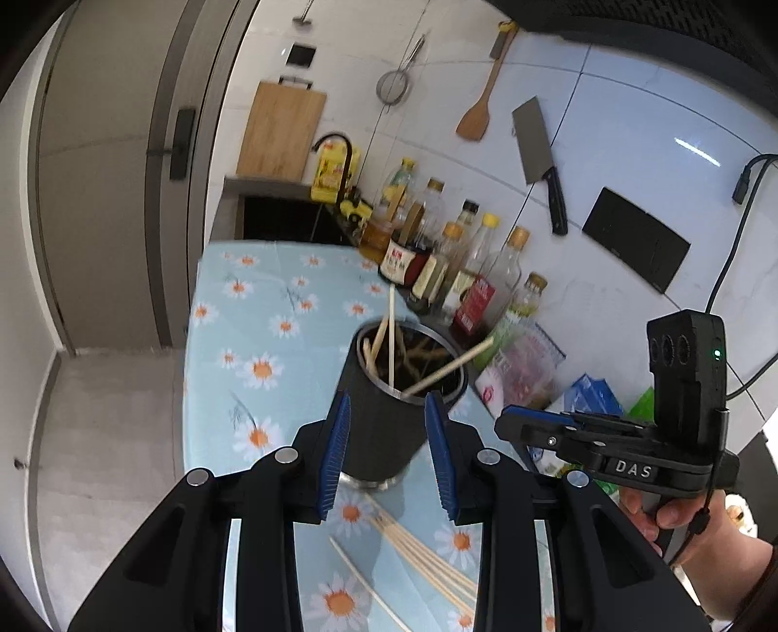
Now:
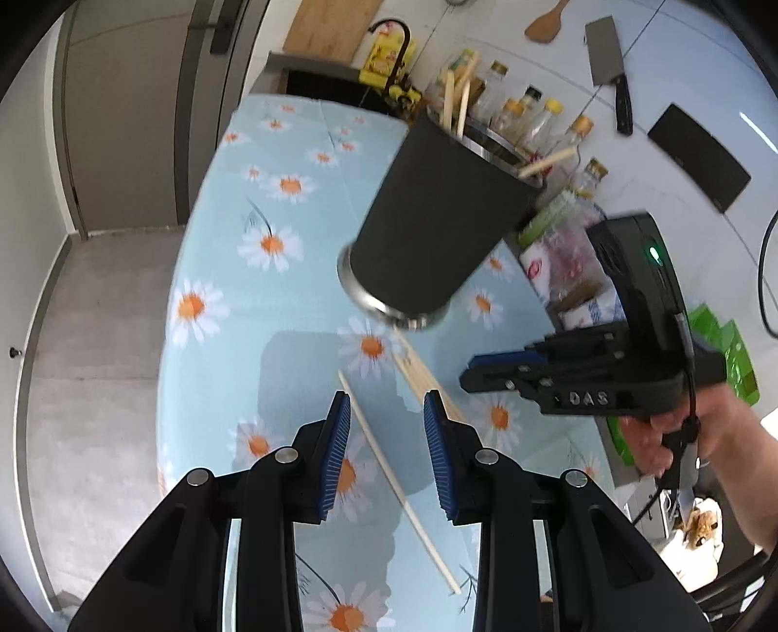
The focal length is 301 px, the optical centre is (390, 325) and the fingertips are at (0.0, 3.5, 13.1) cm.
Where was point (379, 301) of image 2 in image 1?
[351, 477]
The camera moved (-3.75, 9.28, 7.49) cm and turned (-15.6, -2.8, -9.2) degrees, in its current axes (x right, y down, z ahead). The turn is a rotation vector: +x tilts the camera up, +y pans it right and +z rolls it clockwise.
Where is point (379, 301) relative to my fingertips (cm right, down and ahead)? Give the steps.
Match in image 1: (351, 477)
Lens distortion: too large to triangulate
Depth ≈ 25.6 cm
Right of the camera = (x - centre x) * depth / focal length = (379 - 390) * 25.6 / 301 = -0.9 cm
Down from the camera = (y - centre y) * depth / focal length = (301 - 325) * 25.6 / 301 = -2.0 cm
From the fingertips = (right, down, depth) - fingertips = (-0.9, -2.0, 25.6) - (0.0, 3.5, 13.1) = (-0.9, -5.5, 12.5) cm
Between the fingers? no
